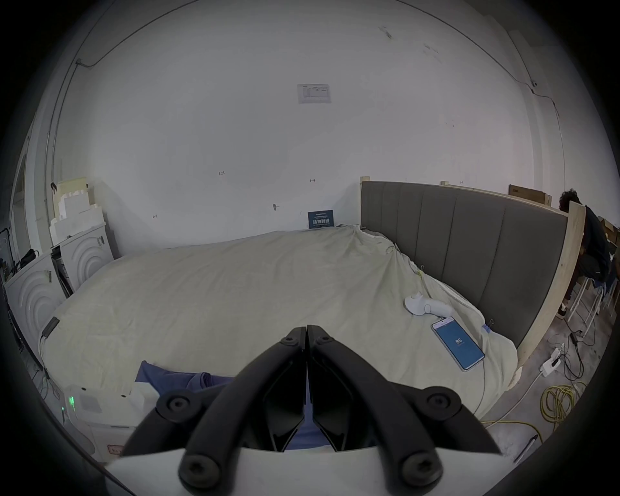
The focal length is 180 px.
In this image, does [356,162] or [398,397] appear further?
[356,162]

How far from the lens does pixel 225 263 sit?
2.595 feet

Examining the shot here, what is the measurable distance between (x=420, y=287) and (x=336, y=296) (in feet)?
0.86

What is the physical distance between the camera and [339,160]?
1.16 metres

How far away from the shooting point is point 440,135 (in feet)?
3.73

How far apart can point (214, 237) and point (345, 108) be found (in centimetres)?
131.2

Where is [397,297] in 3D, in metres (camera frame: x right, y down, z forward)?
(0.244, 0.138, 0.468)

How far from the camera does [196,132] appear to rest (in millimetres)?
942

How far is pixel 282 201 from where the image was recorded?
120.5cm

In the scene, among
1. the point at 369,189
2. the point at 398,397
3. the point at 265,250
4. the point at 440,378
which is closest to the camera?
the point at 398,397

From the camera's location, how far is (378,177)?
1.22 meters

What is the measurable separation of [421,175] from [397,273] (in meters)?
1.15

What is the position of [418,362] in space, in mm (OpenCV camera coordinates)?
(218, 229, 281)

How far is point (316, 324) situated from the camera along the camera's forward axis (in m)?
0.42

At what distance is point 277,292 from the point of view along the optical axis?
0.56m

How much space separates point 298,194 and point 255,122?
58.2 centimetres

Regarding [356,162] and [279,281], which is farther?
[356,162]

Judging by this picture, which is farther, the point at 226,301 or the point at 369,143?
the point at 369,143

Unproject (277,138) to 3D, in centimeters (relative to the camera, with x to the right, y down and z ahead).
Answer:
(-21.5, -72.4, 105.3)

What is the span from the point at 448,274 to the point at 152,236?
1.84m

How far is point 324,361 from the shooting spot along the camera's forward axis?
7.2 cm

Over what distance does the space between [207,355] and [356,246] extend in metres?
0.71

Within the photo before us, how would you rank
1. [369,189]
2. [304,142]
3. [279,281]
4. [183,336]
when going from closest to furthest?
1. [183,336]
2. [279,281]
3. [369,189]
4. [304,142]
